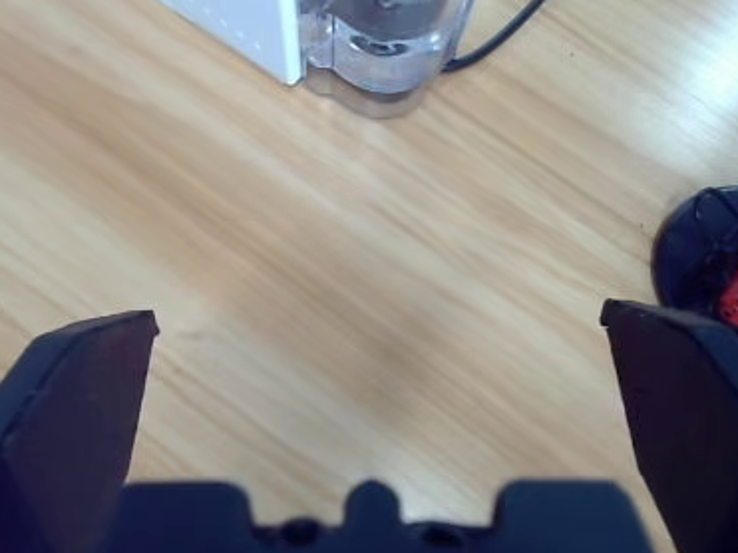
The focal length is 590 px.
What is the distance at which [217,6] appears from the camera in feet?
1.130

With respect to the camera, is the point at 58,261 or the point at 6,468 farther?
the point at 58,261

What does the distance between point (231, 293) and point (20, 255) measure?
115 millimetres

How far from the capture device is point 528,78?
383 millimetres

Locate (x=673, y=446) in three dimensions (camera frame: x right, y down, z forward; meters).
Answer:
(0.048, 0.027, 0.091)

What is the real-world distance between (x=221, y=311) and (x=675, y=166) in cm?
28.6

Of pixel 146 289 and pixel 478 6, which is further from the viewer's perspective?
pixel 478 6

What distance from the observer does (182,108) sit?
35.9 centimetres

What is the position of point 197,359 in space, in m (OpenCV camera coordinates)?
(-0.091, 0.044, 0.313)

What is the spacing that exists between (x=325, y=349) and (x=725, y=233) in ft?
0.793

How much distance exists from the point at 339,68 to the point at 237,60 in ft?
0.238

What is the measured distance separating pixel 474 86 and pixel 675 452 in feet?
1.057

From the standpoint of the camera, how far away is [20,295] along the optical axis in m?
0.317

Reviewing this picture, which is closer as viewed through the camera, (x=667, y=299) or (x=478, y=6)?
(x=667, y=299)

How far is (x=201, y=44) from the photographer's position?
0.373 meters

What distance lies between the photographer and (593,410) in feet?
1.049

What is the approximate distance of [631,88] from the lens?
386 millimetres

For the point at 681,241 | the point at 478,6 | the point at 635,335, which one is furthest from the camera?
the point at 478,6

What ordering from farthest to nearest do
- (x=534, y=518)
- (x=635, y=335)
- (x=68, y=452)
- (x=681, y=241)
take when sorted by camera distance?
(x=681, y=241) → (x=635, y=335) → (x=68, y=452) → (x=534, y=518)

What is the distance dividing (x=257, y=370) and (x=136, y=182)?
0.129 metres

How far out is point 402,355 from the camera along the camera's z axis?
1.056ft

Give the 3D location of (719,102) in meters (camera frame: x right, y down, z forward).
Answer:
(0.222, -0.109, 0.387)

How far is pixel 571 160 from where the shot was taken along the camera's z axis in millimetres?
368
